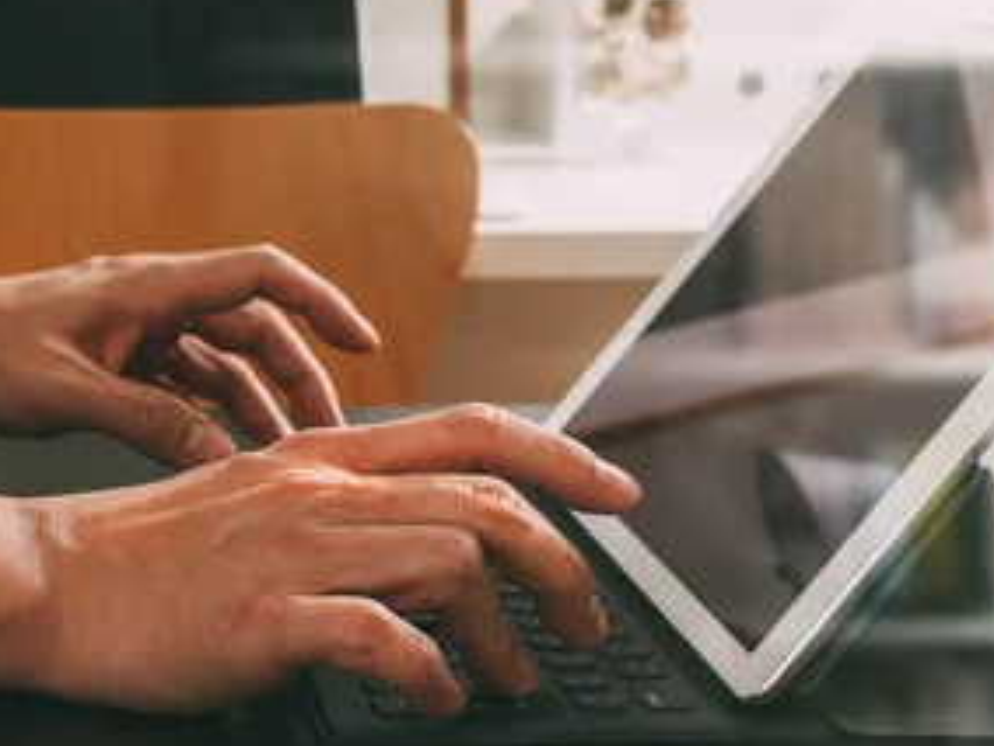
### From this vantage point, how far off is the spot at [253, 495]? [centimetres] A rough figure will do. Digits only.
116

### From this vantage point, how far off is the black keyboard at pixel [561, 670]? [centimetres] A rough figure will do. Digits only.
116

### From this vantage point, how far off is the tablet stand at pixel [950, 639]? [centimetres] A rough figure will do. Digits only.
116

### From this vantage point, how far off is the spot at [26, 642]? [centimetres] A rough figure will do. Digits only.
114

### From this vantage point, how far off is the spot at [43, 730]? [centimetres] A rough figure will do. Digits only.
112

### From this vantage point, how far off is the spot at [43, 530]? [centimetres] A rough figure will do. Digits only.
117

